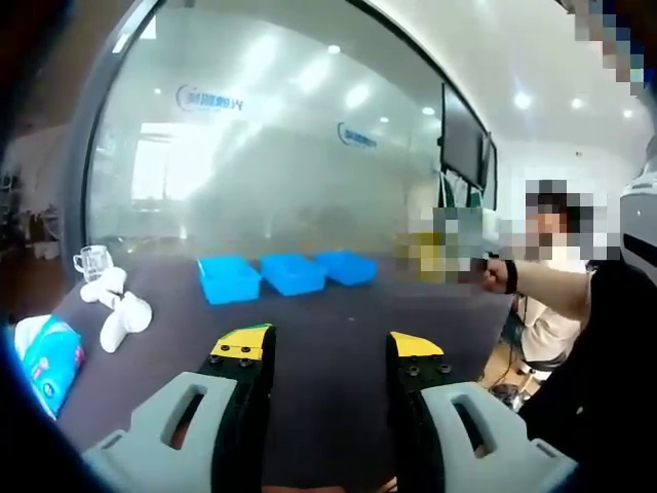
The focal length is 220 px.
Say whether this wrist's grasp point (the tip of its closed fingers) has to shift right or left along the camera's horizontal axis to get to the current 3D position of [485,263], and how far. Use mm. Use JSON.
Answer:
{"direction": "right", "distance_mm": 240}

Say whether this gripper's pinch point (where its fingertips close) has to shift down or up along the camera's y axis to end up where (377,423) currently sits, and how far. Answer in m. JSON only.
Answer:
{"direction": "down", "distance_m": 0.137}

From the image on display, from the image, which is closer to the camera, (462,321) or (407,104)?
(462,321)

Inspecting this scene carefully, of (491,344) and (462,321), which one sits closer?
(491,344)

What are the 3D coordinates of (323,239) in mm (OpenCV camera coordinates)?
(-43, 1, 900)

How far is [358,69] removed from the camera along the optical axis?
2.713 feet

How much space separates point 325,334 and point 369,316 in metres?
0.110

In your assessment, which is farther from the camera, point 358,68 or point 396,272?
point 358,68

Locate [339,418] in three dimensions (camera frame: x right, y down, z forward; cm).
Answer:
(0.5, 18.3, 16.6)

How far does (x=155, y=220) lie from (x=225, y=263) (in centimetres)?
29.5

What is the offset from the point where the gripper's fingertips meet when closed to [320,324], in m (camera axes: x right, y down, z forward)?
(-0.022, 0.100, 0.242)

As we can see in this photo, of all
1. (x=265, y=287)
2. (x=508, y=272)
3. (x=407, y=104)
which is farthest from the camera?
(x=407, y=104)

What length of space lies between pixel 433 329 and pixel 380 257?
2.100 feet

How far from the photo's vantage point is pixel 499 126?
6.312ft

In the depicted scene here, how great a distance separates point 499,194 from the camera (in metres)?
2.369

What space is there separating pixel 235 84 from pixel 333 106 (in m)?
0.417

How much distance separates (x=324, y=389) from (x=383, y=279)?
0.484 meters

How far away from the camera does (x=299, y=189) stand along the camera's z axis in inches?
31.05

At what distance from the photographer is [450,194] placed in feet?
2.956

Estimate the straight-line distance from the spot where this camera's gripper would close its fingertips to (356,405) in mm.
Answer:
148

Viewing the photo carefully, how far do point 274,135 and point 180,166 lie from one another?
13.50 inches

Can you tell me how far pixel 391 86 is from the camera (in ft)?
3.207

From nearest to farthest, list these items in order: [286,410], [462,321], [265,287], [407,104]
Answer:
[286,410], [462,321], [265,287], [407,104]

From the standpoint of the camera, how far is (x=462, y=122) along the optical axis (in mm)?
768

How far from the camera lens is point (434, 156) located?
1.337 metres

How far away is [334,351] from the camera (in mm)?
289

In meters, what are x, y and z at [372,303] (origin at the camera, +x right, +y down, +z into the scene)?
(0.086, 0.146, 0.478)
